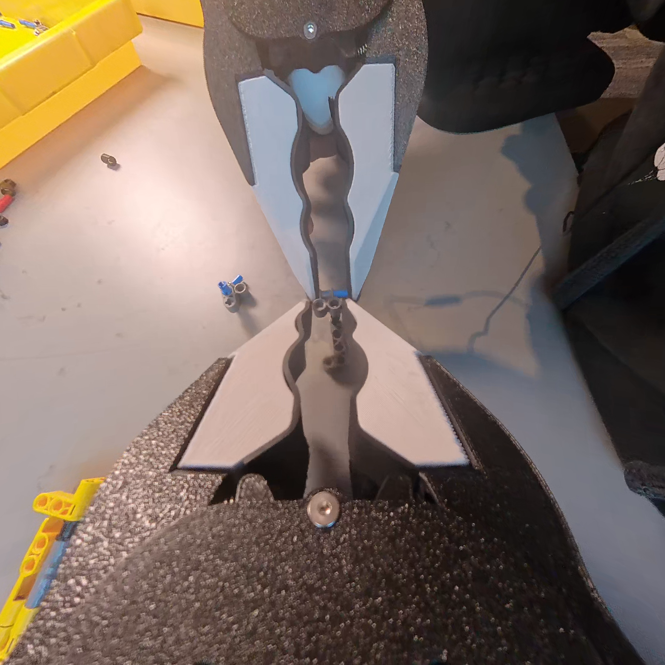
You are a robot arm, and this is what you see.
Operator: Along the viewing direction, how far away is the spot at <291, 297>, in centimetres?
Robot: It's about 18.6 cm away.
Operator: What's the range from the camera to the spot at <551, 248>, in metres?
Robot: Depth: 0.191 m.
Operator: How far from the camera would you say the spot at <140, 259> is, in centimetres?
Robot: The depth is 20.1 cm.
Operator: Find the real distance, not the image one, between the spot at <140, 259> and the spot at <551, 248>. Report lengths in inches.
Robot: About 11.4 in, straight-line.
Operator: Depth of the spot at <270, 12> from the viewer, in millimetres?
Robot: Depth: 110 mm.
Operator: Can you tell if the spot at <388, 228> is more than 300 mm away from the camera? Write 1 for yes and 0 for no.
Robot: 0
